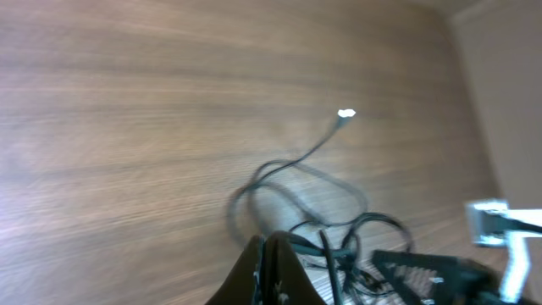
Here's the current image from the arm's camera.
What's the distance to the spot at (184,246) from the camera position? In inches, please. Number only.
11.1

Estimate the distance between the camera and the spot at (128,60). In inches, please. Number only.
11.6

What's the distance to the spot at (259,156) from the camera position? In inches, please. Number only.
13.8

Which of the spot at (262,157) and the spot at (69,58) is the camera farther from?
spot at (262,157)

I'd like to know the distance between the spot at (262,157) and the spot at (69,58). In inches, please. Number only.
8.9

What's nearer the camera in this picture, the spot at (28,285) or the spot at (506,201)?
spot at (28,285)

